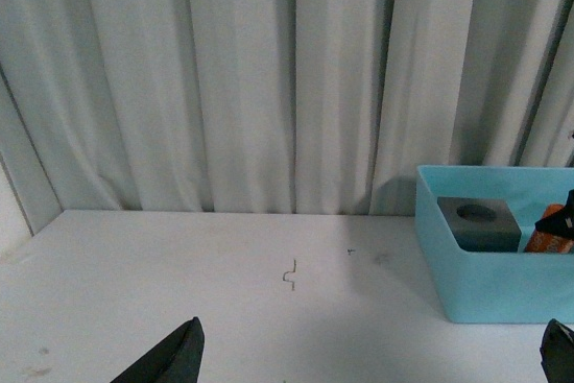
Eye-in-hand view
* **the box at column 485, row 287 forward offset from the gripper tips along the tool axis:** 28 centimeters
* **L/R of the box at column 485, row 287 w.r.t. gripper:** Right
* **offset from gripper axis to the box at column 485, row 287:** 16 centimeters right / 20 centimeters down
